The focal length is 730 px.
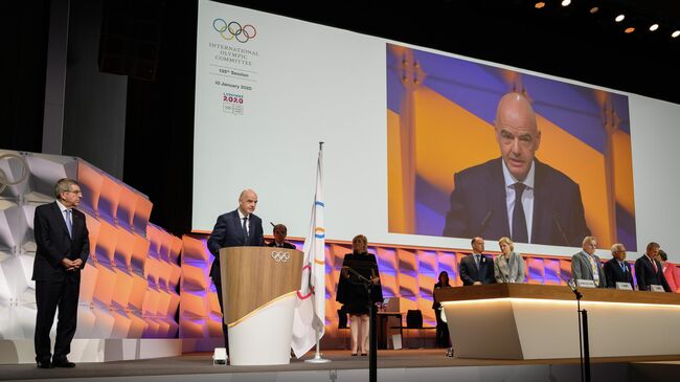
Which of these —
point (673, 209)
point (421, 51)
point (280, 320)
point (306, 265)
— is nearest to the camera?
point (280, 320)

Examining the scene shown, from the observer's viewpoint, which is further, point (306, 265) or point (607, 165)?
point (607, 165)

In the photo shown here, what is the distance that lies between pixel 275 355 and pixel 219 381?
3.00 feet

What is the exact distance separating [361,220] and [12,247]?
5241 millimetres

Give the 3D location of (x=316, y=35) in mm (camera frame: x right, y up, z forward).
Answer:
(-329, 2181, 10266)

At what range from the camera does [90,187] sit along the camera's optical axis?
20.9 ft

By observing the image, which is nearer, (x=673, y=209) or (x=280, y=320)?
(x=280, y=320)

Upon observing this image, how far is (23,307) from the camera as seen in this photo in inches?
231

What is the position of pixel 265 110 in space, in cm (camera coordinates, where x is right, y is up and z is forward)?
(-99, 106, 970)

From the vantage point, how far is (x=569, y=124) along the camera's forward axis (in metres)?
12.4

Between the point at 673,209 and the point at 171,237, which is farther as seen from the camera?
the point at 673,209

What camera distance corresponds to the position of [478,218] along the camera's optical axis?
11.2m

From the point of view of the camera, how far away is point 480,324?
279 inches

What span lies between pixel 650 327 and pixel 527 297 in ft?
6.96

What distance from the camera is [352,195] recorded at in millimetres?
10211

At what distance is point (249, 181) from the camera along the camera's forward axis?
948cm

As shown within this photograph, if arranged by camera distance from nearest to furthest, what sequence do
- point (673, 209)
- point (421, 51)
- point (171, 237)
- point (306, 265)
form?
point (306, 265) → point (171, 237) → point (421, 51) → point (673, 209)

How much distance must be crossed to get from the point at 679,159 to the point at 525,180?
392 cm

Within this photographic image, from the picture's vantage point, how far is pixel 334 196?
1007cm

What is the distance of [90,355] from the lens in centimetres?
605

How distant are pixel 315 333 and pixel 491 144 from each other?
20.3ft

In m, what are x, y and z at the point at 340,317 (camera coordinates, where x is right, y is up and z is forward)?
(0.01, -1.73, 10.05)

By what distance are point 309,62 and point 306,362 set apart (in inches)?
208
